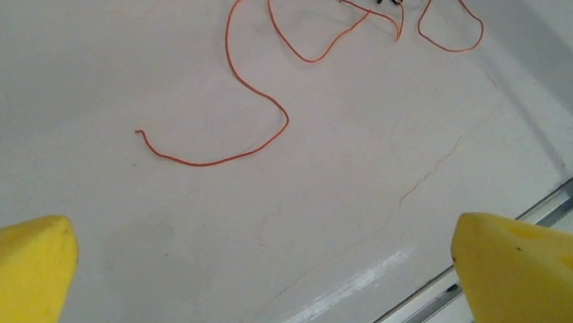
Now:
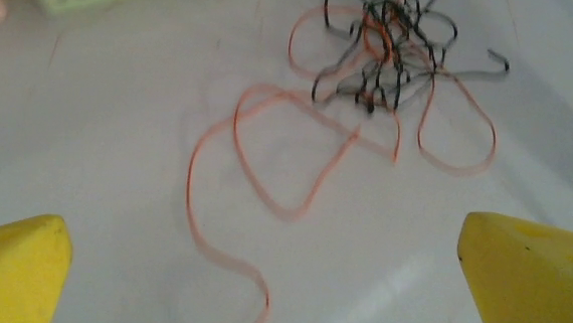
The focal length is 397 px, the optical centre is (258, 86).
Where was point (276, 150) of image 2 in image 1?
[300, 16]
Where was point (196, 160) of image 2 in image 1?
[235, 13]
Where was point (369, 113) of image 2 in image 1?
[379, 2]
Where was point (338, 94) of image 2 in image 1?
out of view
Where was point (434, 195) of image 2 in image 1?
[430, 70]
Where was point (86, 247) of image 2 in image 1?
[145, 61]
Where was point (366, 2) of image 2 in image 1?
out of view
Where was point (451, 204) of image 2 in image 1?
[444, 79]
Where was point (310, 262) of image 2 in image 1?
[323, 101]
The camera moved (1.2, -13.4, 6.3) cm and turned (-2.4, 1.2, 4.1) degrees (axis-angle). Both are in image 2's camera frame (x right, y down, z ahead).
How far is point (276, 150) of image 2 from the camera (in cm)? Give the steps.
Match in image 1: (300, 16)
Lens distortion: small
Without the rotation = (300, 16) rotated by (2.4, -1.2, -4.1) degrees = (286, -4)
Parallax in y = -4 - 150 = -154 px
Pixels from centre = -4 - 86 = -90 px
Depth = (focal length * move down - pixels from centre * move ahead) / parallax = (397 * (-13.4) - (-90) * 6.3) / (-154) = (-5319.8 - (-567)) / (-154) = -4752.8 / (-154) = 30.9 cm
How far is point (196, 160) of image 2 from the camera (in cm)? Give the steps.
Match in image 1: (235, 13)
Lens distortion: small
Without the rotation = (235, 13) rotated by (2.4, -1.2, -4.1) degrees = (221, -2)
Parallax in y = -2 - 160 = -162 px
Pixels from centre = -2 - 86 = -88 px
Depth = (focal length * move down - pixels from centre * move ahead) / parallax = (397 * (-13.4) - (-88) * 6.3) / (-162) = (-5319.8 - (-554.4)) / (-162) = -4765.4 / (-162) = 29.4 cm
